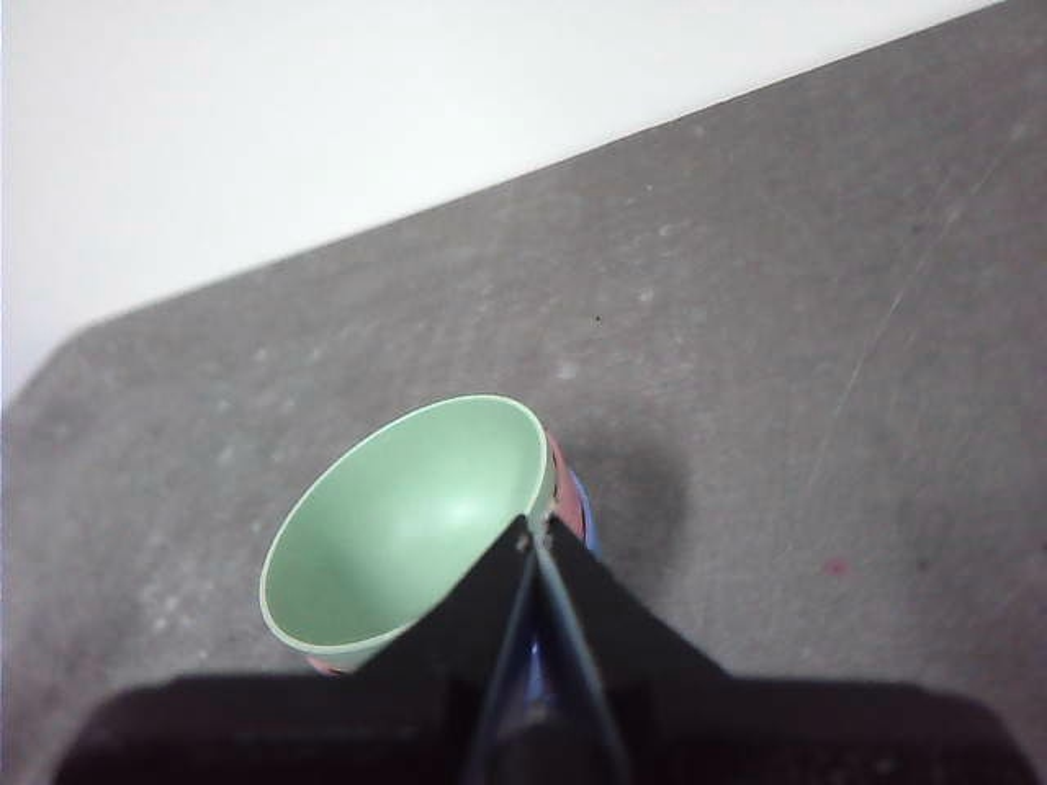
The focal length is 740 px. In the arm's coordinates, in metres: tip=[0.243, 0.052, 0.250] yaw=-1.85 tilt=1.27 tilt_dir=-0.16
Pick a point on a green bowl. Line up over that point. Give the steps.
Green bowl: pixel (403, 524)
Going straight down, the gripper lands: below the image
Error right in the image ~ -0.133 m
Error up in the image ~ 0.168 m
Image right, in the arm's axes = (cos(yaw), sin(yaw)) = (cos(-1.85), sin(-1.85)) = (-0.276, -0.961)
Image up, in the arm's axes = (-sin(yaw), cos(yaw)) = (0.961, -0.276)
Move = error right * image right + error up * image up = -0.133 * (-0.276, -0.961) + 0.168 * (0.961, -0.276) = (0.198, 0.081) m
Target = tip + move = (0.243, 0.052) + (0.198, 0.081) = (0.441, 0.133) m
Distance to move = sqrt(0.198**2 + 0.081**2) = 0.214 m
Lined up already (within 0.02 m)? 0.214 >= 0.02, so no
